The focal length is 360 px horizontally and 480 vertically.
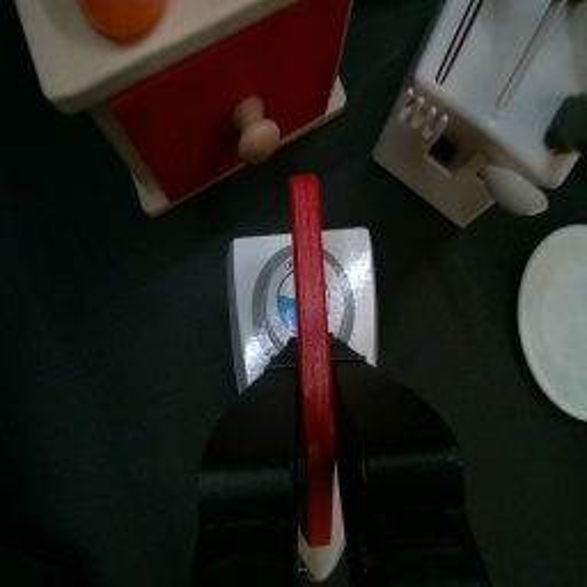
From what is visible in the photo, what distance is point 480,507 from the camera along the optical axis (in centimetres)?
21.0

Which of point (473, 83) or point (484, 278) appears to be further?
point (484, 278)

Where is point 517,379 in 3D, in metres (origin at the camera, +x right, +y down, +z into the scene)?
(0.137, 0.038, 0.219)

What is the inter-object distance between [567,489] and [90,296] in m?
0.301

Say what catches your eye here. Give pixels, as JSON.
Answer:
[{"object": "iron", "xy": [303, 287]}]

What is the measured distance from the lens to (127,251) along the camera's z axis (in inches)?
8.79

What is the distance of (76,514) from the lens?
20.4 cm

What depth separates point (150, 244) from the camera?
22.4 cm

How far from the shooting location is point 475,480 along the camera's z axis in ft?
0.694

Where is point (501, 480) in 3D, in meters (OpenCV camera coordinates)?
(0.123, 0.082, 0.211)

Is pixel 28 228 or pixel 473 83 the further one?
pixel 28 228

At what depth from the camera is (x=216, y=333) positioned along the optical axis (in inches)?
8.58

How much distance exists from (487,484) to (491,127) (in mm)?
153

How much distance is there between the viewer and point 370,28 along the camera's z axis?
247 millimetres

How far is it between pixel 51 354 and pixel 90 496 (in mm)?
68

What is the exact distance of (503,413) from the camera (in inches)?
8.52

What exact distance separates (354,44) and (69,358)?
0.238 m
